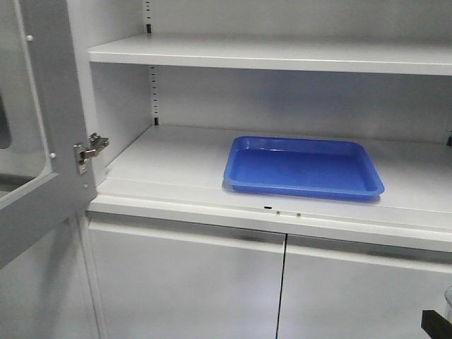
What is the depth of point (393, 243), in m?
0.651
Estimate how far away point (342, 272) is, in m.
0.706
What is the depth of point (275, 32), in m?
0.954
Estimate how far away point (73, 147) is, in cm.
65.2
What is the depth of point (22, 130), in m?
0.711
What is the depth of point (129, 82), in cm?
92.1
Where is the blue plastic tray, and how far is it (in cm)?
(346, 167), 84.1 cm
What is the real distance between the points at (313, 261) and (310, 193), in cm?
14.0
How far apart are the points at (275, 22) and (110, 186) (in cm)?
61.1
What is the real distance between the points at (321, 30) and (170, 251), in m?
0.695
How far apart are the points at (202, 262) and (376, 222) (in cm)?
36.9
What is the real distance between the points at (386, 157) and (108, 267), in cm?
75.4
